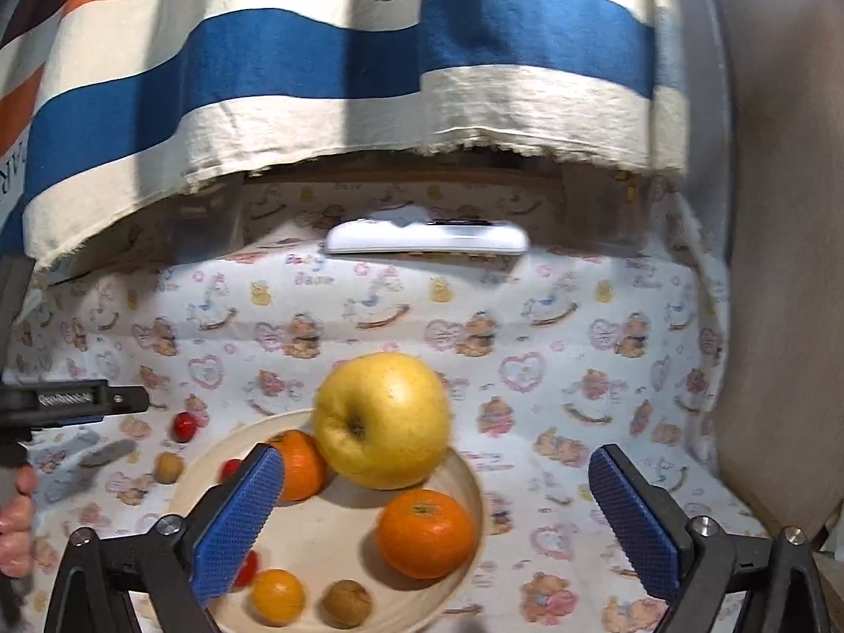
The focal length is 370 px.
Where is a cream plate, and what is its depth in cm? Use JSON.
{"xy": [321, 538], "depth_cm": 18.7}
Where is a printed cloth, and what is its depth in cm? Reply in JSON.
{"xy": [522, 64], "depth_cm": 15.5}
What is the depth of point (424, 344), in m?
0.277
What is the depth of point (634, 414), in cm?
27.4
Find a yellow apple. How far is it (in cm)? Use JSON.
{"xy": [381, 410], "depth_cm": 19.1}
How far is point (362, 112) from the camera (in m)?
0.244
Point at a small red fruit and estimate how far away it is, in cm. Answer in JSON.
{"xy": [184, 423], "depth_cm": 25.6}
